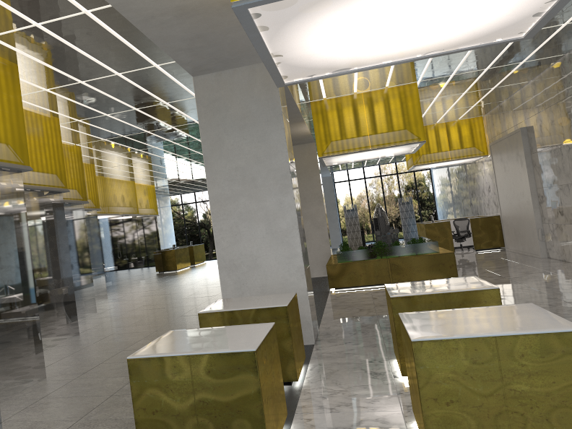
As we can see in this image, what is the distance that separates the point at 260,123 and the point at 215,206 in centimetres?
181

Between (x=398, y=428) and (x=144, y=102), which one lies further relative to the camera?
(x=144, y=102)

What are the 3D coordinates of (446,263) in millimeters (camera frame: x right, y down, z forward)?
(4556, 1448, 19678)

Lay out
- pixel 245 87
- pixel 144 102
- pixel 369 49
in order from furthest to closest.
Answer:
pixel 144 102
pixel 245 87
pixel 369 49

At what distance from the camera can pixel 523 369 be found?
5582 mm

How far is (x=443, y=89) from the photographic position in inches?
844

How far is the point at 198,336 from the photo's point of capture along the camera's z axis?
22.2 ft

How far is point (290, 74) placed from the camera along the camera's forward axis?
8086mm

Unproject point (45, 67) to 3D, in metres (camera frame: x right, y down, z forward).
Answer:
(-4.62, -2.89, 11.34)

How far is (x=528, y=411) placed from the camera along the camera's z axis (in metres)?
5.58

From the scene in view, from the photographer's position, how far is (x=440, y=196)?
1853 inches

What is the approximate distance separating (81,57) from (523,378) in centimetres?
905

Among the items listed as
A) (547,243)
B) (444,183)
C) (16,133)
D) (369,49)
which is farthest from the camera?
(444,183)

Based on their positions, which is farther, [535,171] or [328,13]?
[535,171]

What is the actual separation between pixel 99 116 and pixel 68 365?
7.58 m

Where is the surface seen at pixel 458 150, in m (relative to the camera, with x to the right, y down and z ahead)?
(7.47, -2.86, 29.97)

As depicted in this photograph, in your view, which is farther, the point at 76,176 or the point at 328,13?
the point at 76,176

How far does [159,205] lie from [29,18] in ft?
132

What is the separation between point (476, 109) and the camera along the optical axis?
27.3 meters

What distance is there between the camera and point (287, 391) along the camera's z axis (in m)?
8.67

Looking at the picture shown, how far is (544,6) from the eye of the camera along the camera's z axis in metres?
7.10

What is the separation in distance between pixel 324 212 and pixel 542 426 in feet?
65.8

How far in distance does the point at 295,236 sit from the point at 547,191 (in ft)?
44.5
